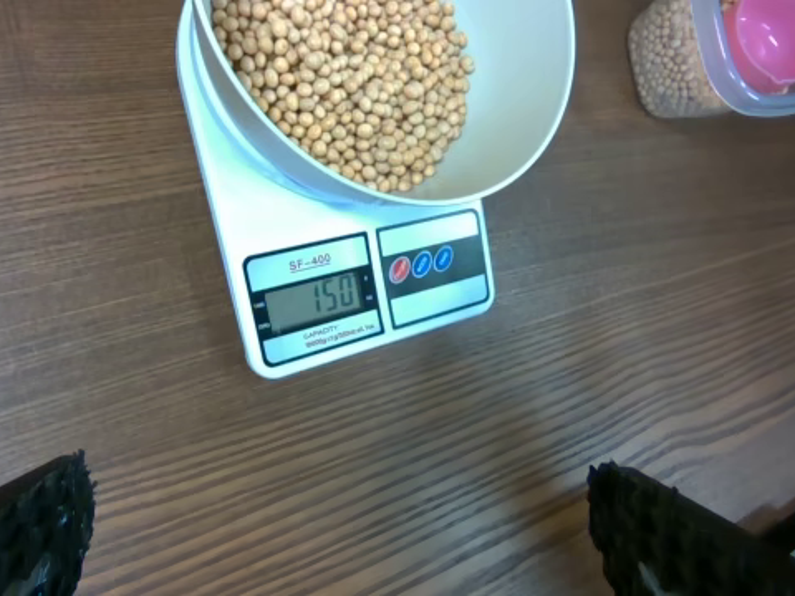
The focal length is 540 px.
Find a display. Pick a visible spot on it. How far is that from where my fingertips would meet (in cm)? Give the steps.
Where the fingertips would meet: pixel (349, 489), depth: about 9.5 cm
Display: pixel (307, 303), depth: about 27.0 cm
Forward = object depth - fingertip depth = 27.0 - 9.5 = 17.5 cm
Right of the fingertips: about -2.3 cm
Down from the fingertips: about -3.2 cm
Straight-line distance = sqrt(forward^2 + right^2 + down^2) = sqrt(17.5^2 + (-2.3)^2 + (-3.2)^2) = 17.9 cm
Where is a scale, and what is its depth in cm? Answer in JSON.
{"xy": [355, 273], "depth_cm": 27.9}
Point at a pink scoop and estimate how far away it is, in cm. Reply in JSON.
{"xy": [789, 43], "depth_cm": 38.6}
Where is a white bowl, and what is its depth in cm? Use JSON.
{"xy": [520, 30], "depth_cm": 25.6}
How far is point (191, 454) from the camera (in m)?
0.26
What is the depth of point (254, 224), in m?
0.26
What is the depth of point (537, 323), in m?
0.35
